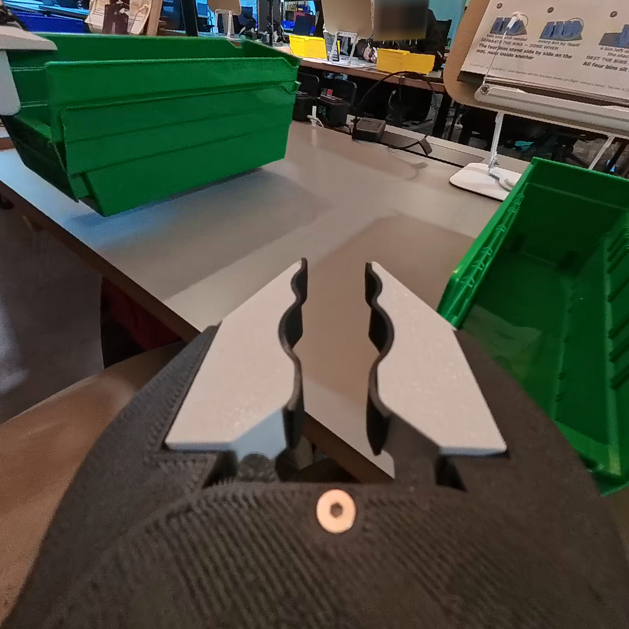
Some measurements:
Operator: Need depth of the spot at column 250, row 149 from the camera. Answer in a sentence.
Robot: I'd estimate 41.5 cm.
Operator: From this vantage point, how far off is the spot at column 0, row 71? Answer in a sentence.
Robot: It's 26.2 cm away.
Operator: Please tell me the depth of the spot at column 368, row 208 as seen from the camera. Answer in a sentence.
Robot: I'd estimate 42.3 cm.
